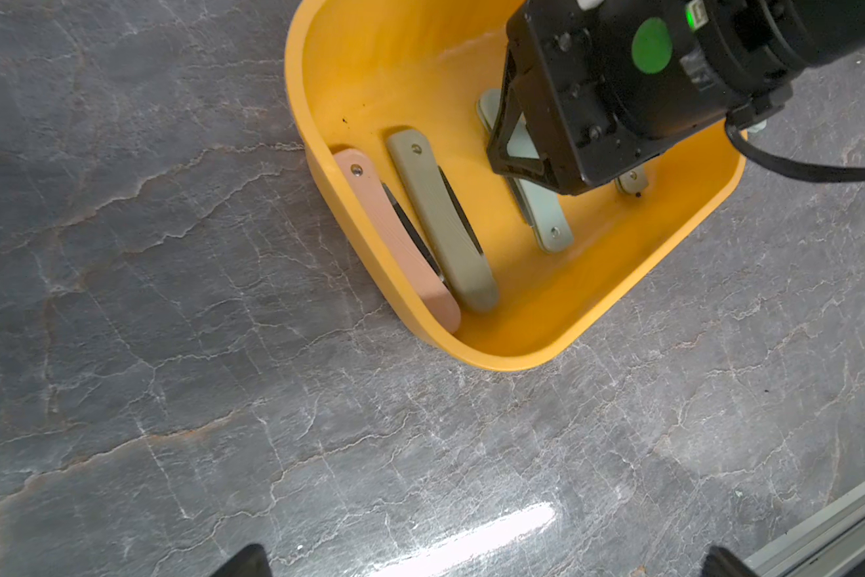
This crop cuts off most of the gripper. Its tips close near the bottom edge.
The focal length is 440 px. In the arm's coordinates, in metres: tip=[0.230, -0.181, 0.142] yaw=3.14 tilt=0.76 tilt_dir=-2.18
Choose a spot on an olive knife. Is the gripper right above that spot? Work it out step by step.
Olive knife: at (444, 224)
Spot straight below the gripper: (345, 467)
Offset right in the image ≈ 0.044 m
Offset up in the image ≈ 0.115 m
Image right, in the arm's axes = (cos(yaw), sin(yaw)) = (cos(3.14), sin(3.14)) = (-1.000, 0.002)
Image up, in the arm's axes = (-sin(yaw), cos(yaw)) = (-0.002, -1.000)
Move = offset right · image right + offset up · image up = 0.044 · (-1.000, 0.002) + 0.115 · (-0.002, -1.000) = (-0.044, -0.115) m
New position = tip + move = (0.230, -0.181) + (-0.044, -0.115) = (0.186, -0.296) m
Length of the move = √((-0.044)² + (-0.115)²) = 0.123 m
Lined up (within 0.02 m)? 0.123 ≥ 0.02, so no
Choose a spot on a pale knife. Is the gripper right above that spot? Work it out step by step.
Pale knife: at (547, 218)
Spot straight below the gripper: (345, 467)
Offset right in the image ≈ 0.115 m
Offset up in the image ≈ 0.130 m
Image right, in the arm's axes = (cos(yaw), sin(yaw)) = (cos(3.14), sin(3.14)) = (-1.000, 0.002)
Image up, in the arm's axes = (-sin(yaw), cos(yaw)) = (-0.002, -1.000)
Move = offset right · image right + offset up · image up = 0.115 · (-1.000, 0.002) + 0.130 · (-0.002, -1.000) = (-0.115, -0.130) m
New position = tip + move = (0.230, -0.181) + (-0.115, -0.130) = (0.115, -0.311) m
Length of the move = √((-0.115)² + (-0.130)²) = 0.174 m
Lined up (within 0.02 m)? 0.174 ≥ 0.02, so no
